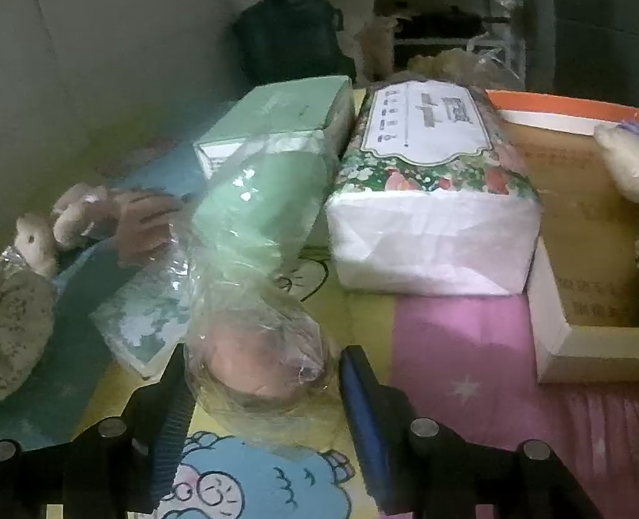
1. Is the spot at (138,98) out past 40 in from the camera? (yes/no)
no
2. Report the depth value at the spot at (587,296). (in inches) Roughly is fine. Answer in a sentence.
Its depth is about 6 in.
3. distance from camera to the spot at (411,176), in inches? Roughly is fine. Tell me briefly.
Depth: 5 in.
